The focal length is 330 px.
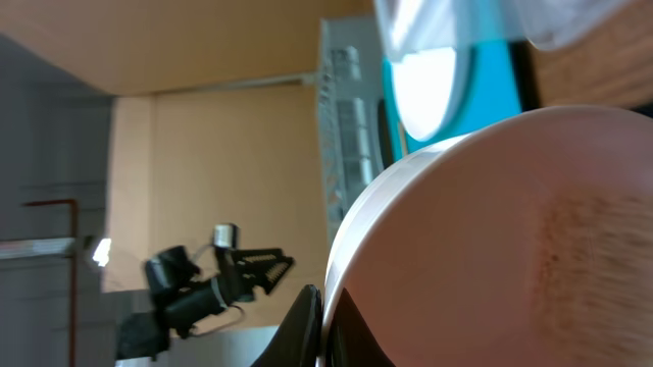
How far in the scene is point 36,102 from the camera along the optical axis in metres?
2.38

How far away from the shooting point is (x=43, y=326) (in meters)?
2.30

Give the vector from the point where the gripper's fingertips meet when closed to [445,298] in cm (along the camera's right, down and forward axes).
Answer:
(5.0, 1.3, 4.1)

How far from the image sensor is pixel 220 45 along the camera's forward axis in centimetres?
83.0

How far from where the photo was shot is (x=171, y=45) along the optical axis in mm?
812

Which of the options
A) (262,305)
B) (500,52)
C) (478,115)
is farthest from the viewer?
(262,305)

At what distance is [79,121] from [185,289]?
2.54m

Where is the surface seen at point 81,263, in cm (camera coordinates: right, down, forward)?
(-173.3, 58.2, 234.2)

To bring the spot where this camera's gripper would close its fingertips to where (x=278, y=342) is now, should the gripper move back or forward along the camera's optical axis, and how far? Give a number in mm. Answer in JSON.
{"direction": "back", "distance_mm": 32}

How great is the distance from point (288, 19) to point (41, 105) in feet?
8.44

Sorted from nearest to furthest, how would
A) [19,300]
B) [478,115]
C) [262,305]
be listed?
[478,115], [262,305], [19,300]

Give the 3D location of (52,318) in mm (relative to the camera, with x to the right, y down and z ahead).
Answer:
(-1908, 961, 2308)

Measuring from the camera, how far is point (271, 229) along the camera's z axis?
1.11 m

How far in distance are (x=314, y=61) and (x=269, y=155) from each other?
1.149 feet

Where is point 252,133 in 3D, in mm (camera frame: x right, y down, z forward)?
(-246, -170, 1146)

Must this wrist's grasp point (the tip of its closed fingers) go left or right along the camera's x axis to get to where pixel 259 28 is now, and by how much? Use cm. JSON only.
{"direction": "left", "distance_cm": 15.0}

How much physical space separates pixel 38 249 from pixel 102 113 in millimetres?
1063

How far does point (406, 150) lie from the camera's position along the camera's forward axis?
50.6cm

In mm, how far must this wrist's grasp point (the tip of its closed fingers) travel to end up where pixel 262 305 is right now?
1079

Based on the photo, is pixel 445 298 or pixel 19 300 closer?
pixel 445 298

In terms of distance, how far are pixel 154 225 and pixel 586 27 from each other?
1.18 metres

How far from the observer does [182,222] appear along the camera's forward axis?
110.0cm

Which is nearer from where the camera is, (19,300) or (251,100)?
(251,100)

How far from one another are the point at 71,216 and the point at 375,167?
103.59 inches

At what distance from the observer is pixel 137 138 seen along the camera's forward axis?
44.16 inches

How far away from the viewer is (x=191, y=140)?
1.13 meters

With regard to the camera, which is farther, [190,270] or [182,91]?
[182,91]
